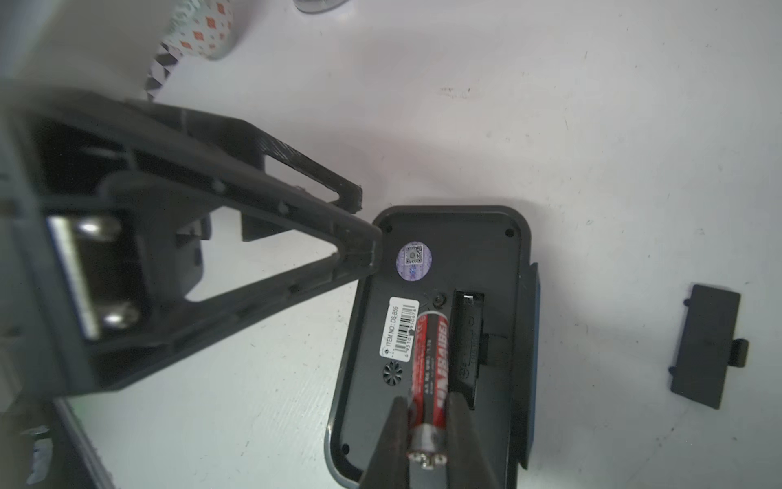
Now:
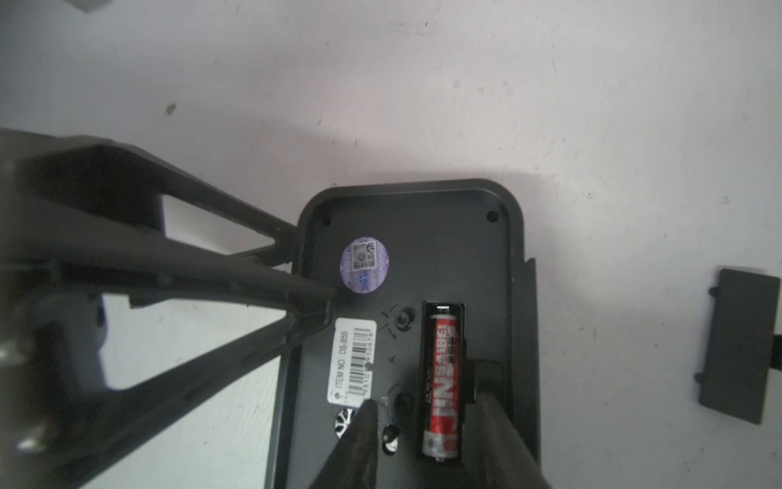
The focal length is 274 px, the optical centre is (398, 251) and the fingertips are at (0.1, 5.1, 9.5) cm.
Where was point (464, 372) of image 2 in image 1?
[480, 342]
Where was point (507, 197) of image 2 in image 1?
[520, 219]
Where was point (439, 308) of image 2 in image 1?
[466, 297]
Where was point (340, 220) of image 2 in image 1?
[398, 229]
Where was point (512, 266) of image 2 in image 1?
[520, 267]
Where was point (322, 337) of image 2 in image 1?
[379, 308]
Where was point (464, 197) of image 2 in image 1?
[489, 218]
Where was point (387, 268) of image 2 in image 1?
[430, 264]
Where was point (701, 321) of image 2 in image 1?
[676, 325]
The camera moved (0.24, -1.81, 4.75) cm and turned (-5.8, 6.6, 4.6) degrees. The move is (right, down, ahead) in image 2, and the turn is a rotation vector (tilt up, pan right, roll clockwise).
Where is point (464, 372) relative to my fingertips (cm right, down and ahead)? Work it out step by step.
Match in image 1: (480, 342)
Lens distortion: small
Without the rotation = (480, 342) rotated by (5.8, -6.6, -4.6) degrees = (450, 305)
Parallax in y = 305 - 372 = -67 px
Pixels from centre = 305 - 251 = 54 px
Depth = (focal length * move down - pixels from centre * move ahead) / parallax = (274 * (-1.81) - 54 * 4.75) / (-67) = (-495.94 - 256.5) / (-67) = -752.44 / (-67) = 11.2 cm
Right of the camera: about 2.7 cm
Down from the camera: about 4.6 cm
From the fingertips = (right, down, depth) - fingertips = (2.7, 4.6, 11.2) - (0.1, 5.1, 9.5) = (2.6, -0.5, 1.7) cm
Between the fingers? no
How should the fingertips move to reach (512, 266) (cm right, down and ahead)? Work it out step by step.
Match in image 1: (520, 267)
Lens distortion: small
Without the rotation = (520, 267) rotated by (5.8, -6.6, -4.6) degrees = (484, 231)
Parallax in y = 231 - 266 = -35 px
Pixels from centre = 231 - 251 = -20 px
Depth = (focal length * move down - pixels from centre * move ahead) / parallax = (274 * (-1.81) - (-20) * 4.75) / (-35) = (-495.94 - (-95)) / (-35) = -400.94 / (-35) = 11.5 cm
Right of the camera = (x - centre x) * depth / focal length = (512 - 398) * 11.5 / 274 = 4.8 cm
Down from the camera = (y - centre y) * depth / focal length = (266 - 251) * 11.5 / 274 = 0.6 cm
From the fingertips = (right, down, depth) - fingertips = (4.8, 0.6, 11.5) - (0.1, 5.1, 9.5) = (4.7, -4.5, 2.0) cm
Between the fingers? no
